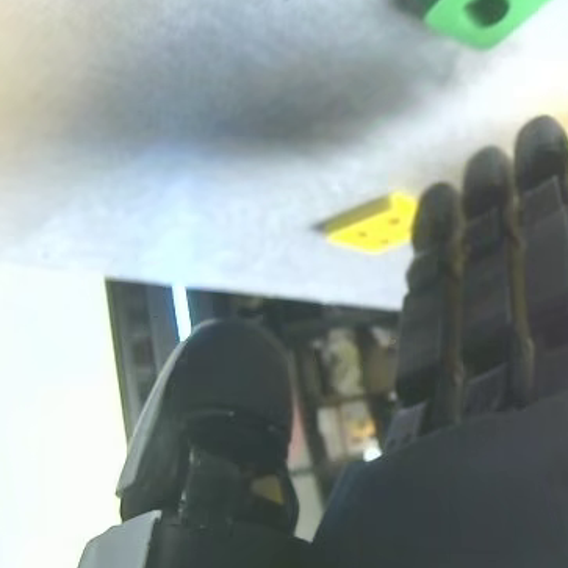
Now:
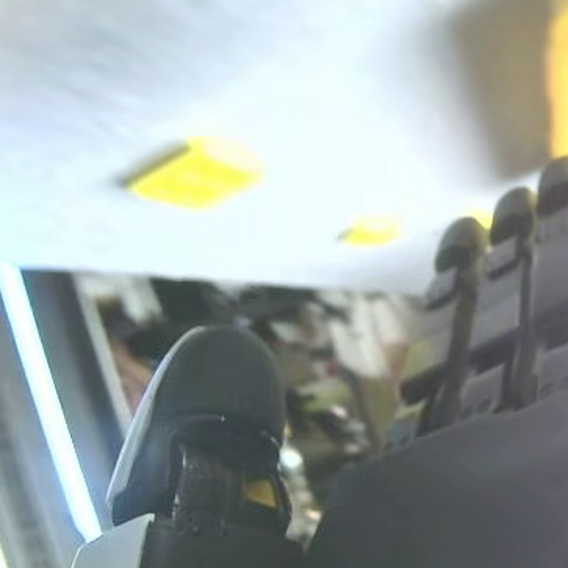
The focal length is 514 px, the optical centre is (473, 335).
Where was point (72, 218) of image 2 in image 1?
[266, 254]
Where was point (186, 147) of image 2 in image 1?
[387, 203]
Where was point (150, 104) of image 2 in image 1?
[368, 167]
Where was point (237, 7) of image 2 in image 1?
[476, 88]
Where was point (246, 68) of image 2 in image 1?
[462, 139]
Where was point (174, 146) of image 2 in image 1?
[373, 201]
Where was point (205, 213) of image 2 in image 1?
[376, 254]
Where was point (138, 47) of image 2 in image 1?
[377, 122]
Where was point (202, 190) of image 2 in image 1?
[385, 238]
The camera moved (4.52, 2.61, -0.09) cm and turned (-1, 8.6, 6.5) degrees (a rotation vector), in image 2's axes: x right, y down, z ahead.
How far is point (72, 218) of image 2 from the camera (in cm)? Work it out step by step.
In image 1: (266, 254)
Lens distortion: small
With the camera's turn undone = (266, 254) rotated by (1, -8.6, -6.5) degrees = (160, 269)
Parallax in x = 160 - 72 = 88 px
Pixels from centre = 160 - 473 = -313 px
Depth = (focal length * move right - pixels from centre * move ahead) / parallax = (514 * 4.52 - (-313) * (-0.09)) / 88 = (2323.28 - 28.17) / 88 = 2295.11 / 88 = 26.1 cm
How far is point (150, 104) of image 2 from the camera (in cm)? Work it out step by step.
In image 1: (368, 167)
Lens distortion: small
With the camera's turn undone = (368, 167) rotated by (1, -8.6, -6.5) degrees = (263, 167)
Parallax in x = 263 - 150 = 113 px
Pixels from centre = 263 - 473 = -210 px
Depth = (focal length * move right - pixels from centre * move ahead) / parallax = (514 * 4.52 - (-210) * (-0.09)) / 113 = (2323.28 - 18.9) / 113 = 2304.38 / 113 = 20.4 cm
